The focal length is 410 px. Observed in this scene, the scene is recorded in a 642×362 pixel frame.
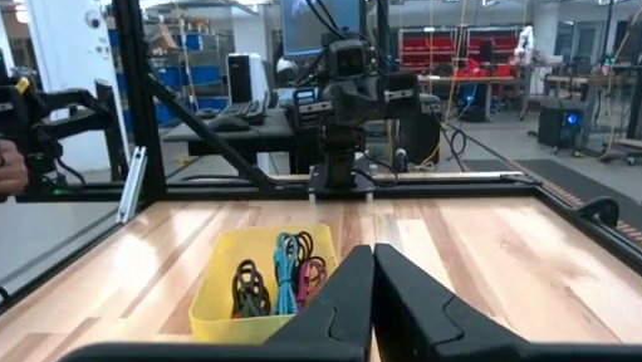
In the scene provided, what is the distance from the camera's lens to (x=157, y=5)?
467.1cm

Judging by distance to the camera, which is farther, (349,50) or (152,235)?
(152,235)

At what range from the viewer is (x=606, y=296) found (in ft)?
1.410

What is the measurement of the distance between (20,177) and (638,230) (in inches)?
121.93

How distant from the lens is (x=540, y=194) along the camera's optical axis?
72.8 centimetres

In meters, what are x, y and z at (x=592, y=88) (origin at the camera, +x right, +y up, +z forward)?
(3.014, 1.026, 4.416)

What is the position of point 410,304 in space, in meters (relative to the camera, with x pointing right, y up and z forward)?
(0.016, -0.021, 0.069)

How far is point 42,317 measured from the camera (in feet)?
1.432

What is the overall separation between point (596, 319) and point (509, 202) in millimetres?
355

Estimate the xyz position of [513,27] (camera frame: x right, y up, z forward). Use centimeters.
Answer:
(234.4, 187.4, 491.0)

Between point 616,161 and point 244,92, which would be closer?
point 244,92

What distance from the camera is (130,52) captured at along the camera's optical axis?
2.336 ft

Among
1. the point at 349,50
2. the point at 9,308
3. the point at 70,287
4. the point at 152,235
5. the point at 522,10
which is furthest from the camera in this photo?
the point at 522,10

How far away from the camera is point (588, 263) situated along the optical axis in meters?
0.498

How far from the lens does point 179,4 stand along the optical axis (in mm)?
4730

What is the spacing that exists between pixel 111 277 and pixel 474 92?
5156 mm

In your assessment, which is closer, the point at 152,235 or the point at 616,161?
the point at 152,235

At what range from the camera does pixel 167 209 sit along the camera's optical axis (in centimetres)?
75.4

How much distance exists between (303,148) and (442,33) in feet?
14.462

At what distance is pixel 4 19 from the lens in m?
4.794

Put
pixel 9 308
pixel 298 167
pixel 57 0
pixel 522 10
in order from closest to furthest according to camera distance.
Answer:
1. pixel 9 308
2. pixel 298 167
3. pixel 57 0
4. pixel 522 10

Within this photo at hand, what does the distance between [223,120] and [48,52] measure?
3254 mm

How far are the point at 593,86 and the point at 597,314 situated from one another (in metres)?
5.005
